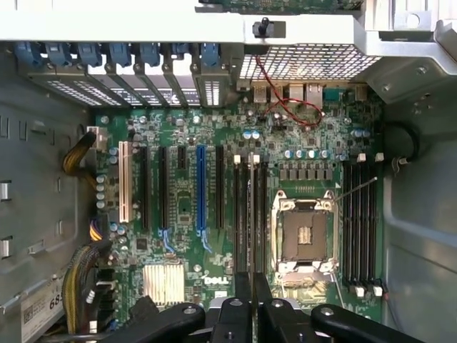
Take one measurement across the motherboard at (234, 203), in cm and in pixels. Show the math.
Actual size ≈ 31.6 cm
Endpoints: (96, 205), (381, 202)
Size in the image = √((381 − 96)² + (205 − 202)²) = 285 px
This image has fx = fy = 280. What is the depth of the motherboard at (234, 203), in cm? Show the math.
Depth = focal length × actual size / size in the image = 280 × 31.6 / 285 = 31.0 cm
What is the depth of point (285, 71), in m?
0.253
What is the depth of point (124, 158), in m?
0.295
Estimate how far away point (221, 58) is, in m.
0.201
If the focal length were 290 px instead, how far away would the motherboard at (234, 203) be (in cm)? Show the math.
Depth = focal length × actual size / size in the image = 290 × 31.6 / 285 = 32.2 cm
